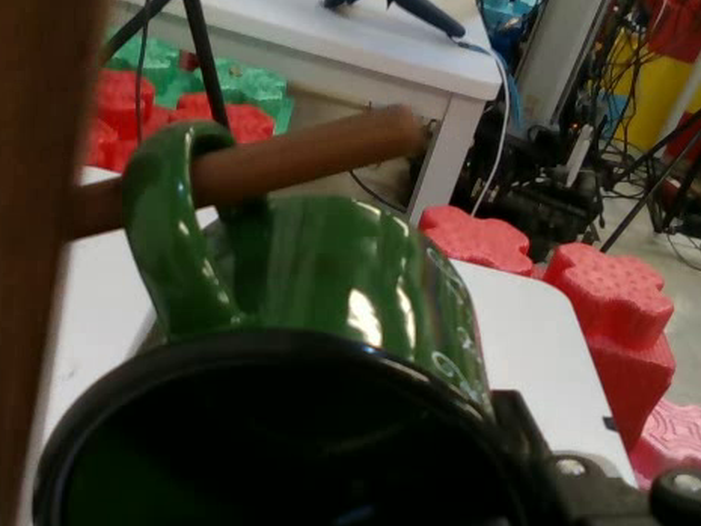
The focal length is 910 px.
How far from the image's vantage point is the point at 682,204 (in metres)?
2.480

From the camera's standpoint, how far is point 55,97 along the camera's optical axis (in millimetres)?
147

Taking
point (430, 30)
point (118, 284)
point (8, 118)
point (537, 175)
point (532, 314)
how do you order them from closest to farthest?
point (8, 118), point (118, 284), point (532, 314), point (430, 30), point (537, 175)

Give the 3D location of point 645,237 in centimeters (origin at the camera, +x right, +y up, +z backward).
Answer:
(82.0, 7.0, -258.6)

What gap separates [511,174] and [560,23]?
0.357 m

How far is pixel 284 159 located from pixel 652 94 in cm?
329.9

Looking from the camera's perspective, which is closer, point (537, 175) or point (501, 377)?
point (501, 377)

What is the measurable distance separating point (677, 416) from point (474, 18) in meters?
0.850

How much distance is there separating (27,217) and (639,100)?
3.321 meters

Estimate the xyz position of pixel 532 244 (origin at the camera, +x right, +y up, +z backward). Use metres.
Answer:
(0.432, 0.043, -2.185)

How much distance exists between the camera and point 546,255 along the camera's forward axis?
2.197m

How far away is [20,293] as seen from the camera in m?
0.161

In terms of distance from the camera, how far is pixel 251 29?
4.228 ft

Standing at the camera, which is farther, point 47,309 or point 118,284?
point 118,284

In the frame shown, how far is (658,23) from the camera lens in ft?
10.340

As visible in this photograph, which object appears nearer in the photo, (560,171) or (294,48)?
(294,48)

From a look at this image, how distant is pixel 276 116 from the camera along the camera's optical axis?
4.013 ft

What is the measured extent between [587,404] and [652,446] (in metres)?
0.401

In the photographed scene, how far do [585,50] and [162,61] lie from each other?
1.242 metres

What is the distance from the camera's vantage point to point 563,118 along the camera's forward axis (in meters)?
2.261

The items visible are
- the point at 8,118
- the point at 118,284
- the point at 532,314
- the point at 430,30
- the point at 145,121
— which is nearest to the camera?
the point at 8,118

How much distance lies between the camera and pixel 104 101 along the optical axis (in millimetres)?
1069

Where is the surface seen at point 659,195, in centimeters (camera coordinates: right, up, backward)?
(89.1, 19.5, -269.6)
